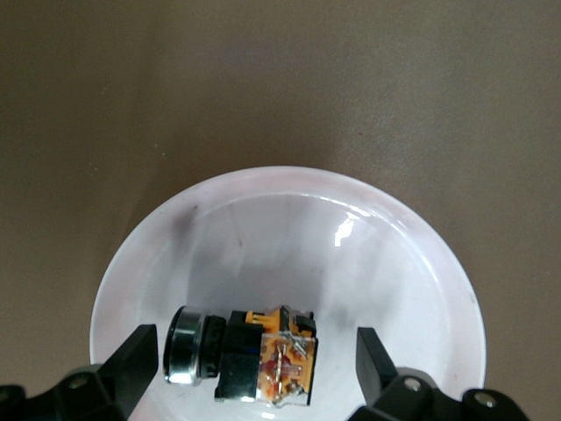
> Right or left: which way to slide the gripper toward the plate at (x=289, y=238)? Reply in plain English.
The lateral correction needed for the plate at (x=289, y=238) is to the right.
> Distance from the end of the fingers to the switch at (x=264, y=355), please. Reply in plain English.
Measured from the fingertips, the switch at (x=264, y=355) is 1.7 cm away.
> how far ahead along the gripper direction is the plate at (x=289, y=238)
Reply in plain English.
The remaining forward travel before the fingers are even with the plate at (x=289, y=238) is 0.6 cm.
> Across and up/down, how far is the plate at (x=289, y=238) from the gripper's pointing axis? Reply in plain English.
To line the gripper up with the plate at (x=289, y=238) in its own frame, it should move 1.4 cm right and 4.7 cm up.
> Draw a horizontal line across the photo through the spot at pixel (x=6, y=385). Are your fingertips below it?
No.
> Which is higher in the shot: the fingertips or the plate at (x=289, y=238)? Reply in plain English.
The plate at (x=289, y=238) is higher in the shot.
